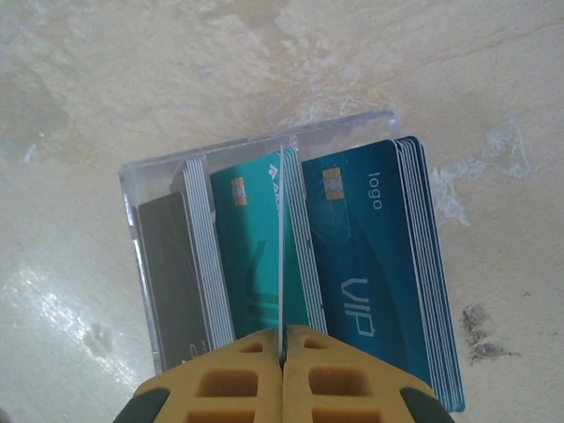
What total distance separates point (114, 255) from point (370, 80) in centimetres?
15.5

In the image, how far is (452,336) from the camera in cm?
11.1

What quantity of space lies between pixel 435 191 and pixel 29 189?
203 mm

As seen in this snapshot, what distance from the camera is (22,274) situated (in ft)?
0.61

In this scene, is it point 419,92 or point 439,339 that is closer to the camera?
point 439,339

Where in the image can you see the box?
(133,191)

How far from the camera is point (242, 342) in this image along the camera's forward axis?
0.267 ft

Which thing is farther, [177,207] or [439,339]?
[177,207]

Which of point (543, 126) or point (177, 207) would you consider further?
point (543, 126)

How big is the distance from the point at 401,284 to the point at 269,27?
0.14 metres

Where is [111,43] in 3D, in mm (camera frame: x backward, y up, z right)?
(-183, 84, -85)

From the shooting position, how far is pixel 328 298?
0.14m

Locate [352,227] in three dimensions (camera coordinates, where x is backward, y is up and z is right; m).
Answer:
(-0.124, -0.006, 0.024)

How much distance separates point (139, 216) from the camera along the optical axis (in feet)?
0.48

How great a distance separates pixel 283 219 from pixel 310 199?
0.78 inches

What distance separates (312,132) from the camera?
0.406 feet

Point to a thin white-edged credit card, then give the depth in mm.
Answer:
[281, 233], 117 mm

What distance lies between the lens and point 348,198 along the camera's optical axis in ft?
0.40

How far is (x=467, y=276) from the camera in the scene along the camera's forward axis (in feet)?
0.60
